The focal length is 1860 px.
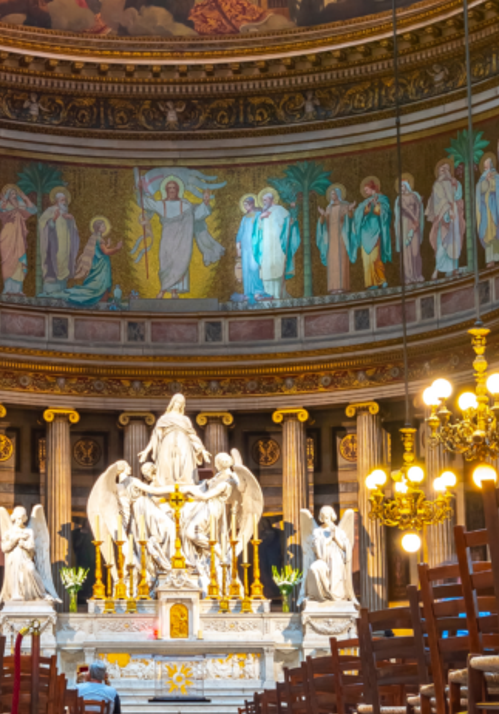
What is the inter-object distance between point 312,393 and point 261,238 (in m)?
3.07

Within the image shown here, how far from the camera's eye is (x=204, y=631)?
88.5ft

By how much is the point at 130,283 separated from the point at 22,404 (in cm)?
316

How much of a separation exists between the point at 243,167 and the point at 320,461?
214 inches

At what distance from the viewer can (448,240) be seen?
102 feet

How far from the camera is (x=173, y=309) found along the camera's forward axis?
33.2 meters

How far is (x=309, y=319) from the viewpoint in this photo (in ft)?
107

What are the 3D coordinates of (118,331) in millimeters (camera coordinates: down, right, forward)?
(-448, -2319, 32843)

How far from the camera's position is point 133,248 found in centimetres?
3331

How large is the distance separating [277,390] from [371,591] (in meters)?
3.89

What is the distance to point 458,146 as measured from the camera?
31256 mm

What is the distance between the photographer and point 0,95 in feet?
106

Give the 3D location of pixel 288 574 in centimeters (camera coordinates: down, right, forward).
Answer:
(353, 62, 3086)

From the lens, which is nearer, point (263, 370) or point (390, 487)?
point (390, 487)

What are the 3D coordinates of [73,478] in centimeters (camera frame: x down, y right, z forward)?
(211, -308, 3267)

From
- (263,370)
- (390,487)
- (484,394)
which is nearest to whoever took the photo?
(484,394)

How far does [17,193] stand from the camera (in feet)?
107

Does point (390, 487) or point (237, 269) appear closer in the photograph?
point (390, 487)

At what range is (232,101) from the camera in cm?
3342

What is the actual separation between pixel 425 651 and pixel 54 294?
24.1 meters

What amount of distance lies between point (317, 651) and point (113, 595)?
13.0 ft

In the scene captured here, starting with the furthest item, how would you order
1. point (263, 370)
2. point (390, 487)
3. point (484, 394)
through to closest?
point (263, 370) → point (390, 487) → point (484, 394)

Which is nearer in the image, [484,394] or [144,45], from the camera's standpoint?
[484,394]
